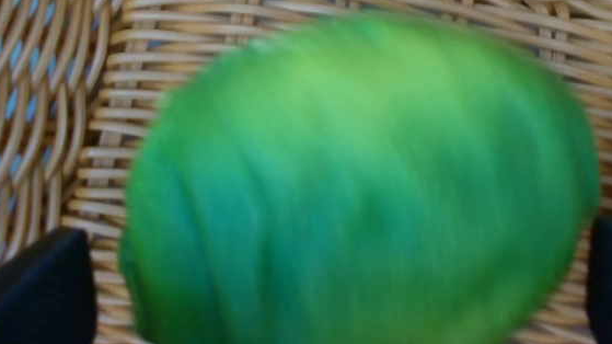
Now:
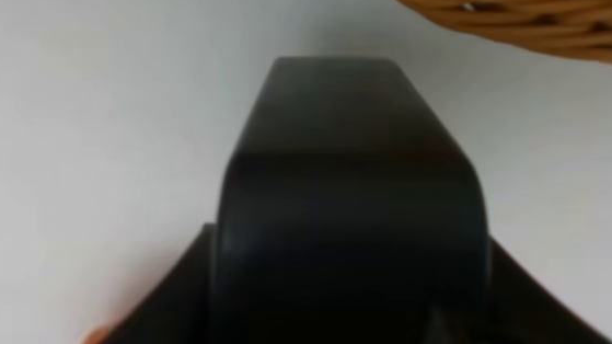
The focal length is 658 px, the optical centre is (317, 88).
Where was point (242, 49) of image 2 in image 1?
out of view
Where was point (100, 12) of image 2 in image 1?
out of view
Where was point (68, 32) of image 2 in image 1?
out of view
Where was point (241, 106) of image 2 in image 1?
out of view
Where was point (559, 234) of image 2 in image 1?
out of view
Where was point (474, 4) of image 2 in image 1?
out of view
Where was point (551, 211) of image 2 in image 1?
out of view
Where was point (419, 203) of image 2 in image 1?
moved
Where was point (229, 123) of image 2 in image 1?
out of view
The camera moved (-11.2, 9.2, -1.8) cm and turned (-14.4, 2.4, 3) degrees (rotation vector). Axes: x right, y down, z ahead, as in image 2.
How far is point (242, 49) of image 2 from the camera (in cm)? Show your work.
Match in image 1: out of view, so can't triangulate
Depth by eye: about 21.3 cm
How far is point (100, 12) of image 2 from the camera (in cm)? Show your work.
Match in image 1: out of view, so can't triangulate
Depth by eye: about 21.0 cm
